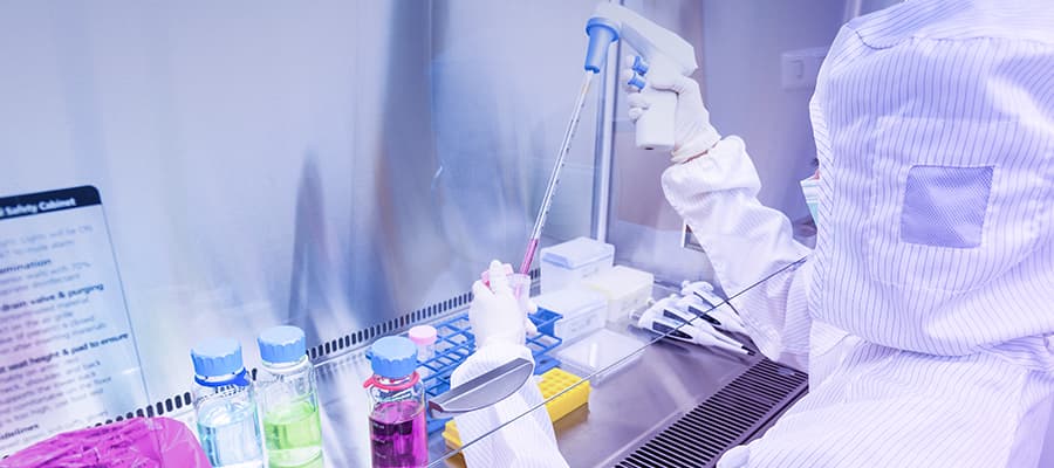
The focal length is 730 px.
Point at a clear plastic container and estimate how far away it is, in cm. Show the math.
Position in the image: (575, 311)
Opposite edges: (534, 302), (607, 316)
Size in the image = sqrt((607 - 534)**2 + (316 - 302)**2) = 74 px
Physical size ~ 9.6 cm
Distance from the camera = focal length * physical size / size in the image = 730 * 9.6 / 74 = 94.7 cm
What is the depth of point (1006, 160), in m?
0.53
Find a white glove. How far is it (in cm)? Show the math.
Position in the image: (684, 117)
Opposite edges: (628, 59), (711, 148)
Size in the image = sqrt((711 - 628)**2 + (148 - 59)**2) = 122 px
Physical size ~ 15.1 cm
Distance from the camera = focal length * physical size / size in the image = 730 * 15.1 / 122 = 90.4 cm
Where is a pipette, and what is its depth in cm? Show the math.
Position in the image: (555, 176)
Opposite edges: (522, 272), (588, 70)
Size in the image = sqrt((588 - 522)**2 + (272 - 70)**2) = 213 px
Physical size ~ 28.6 cm
Distance from the camera = focal length * physical size / size in the image = 730 * 28.6 / 213 = 98.0 cm
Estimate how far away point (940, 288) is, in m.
0.55
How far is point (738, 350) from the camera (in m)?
0.98
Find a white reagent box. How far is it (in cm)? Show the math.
Position in the image: (573, 262)
Opposite edges: (541, 275), (614, 246)
Size in the image = sqrt((614 - 541)**2 + (275 - 246)**2) = 79 px
Physical size ~ 11.0 cm
Distance from the camera = focal length * physical size / size in the image = 730 * 11.0 / 79 = 101.6 cm
